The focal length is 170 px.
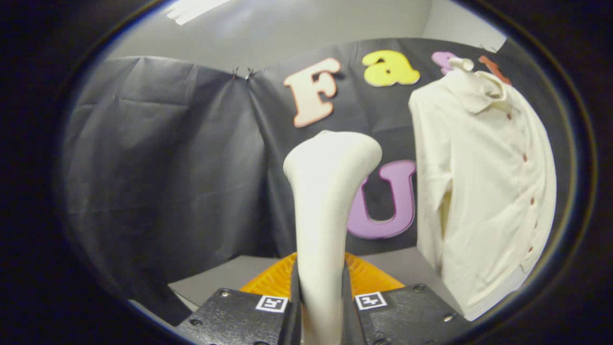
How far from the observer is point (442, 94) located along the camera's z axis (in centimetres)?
21.6

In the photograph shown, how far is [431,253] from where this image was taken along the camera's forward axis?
21.6 centimetres

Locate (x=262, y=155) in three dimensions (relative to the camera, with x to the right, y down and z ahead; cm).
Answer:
(-16.2, -7.2, 62.2)

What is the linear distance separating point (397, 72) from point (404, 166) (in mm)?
433

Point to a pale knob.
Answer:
(460, 63)

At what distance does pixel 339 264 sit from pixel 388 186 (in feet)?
1.68

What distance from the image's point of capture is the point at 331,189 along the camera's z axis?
0.387 ft

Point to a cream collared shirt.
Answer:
(483, 192)

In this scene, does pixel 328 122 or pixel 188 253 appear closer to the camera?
pixel 188 253

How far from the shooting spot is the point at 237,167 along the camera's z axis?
577 millimetres

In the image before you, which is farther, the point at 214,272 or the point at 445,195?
the point at 214,272

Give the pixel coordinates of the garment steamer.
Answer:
[326,218]

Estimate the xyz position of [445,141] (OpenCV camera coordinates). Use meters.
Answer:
(0.211, -0.058, 0.203)

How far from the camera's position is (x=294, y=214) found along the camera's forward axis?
1.985 feet

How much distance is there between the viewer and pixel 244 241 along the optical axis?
50.4 centimetres

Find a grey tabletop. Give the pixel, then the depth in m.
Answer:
(227, 278), 0.317 m

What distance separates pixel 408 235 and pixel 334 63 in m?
0.84

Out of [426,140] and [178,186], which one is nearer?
[426,140]

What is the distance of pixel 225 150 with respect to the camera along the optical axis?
0.58 m

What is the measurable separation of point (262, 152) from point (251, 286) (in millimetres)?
583

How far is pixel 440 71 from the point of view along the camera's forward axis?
1.465ft
